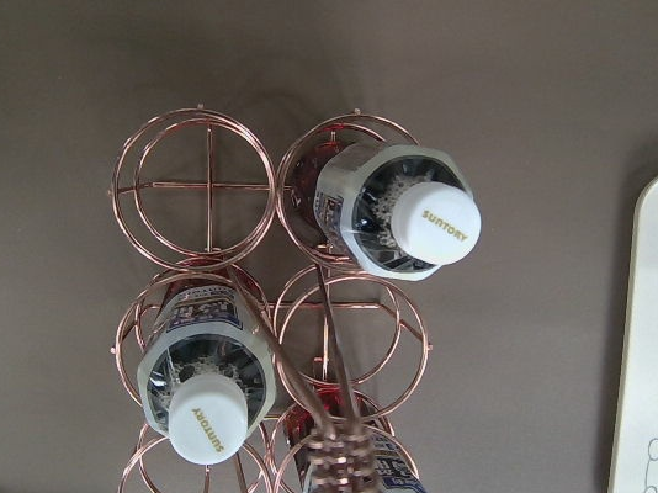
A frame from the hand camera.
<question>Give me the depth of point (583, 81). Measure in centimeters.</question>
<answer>43.7cm</answer>
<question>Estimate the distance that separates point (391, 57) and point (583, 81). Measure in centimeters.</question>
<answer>14.7cm</answer>
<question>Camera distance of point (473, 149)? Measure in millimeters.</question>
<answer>434mm</answer>
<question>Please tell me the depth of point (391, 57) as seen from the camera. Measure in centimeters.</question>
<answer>41.9cm</answer>
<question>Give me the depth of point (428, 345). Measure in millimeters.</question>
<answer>445mm</answer>
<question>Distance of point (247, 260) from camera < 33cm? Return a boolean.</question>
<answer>false</answer>
